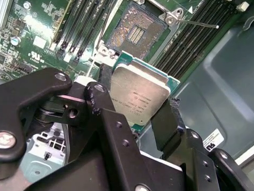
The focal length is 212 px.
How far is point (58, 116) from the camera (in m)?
0.104
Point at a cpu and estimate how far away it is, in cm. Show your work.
Pixel: (141, 91)
Edges: (111, 77), (160, 107)
Apparent span = √((160 − 111)² + (107 − 77)²) = 57 px
Real span ≈ 4.2 cm
Distance from the camera = focal length × real span ÷ apparent span = 212 × 4.2 ÷ 57 = 15.6 cm
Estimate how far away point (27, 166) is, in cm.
25.6
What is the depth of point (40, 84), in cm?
9.2
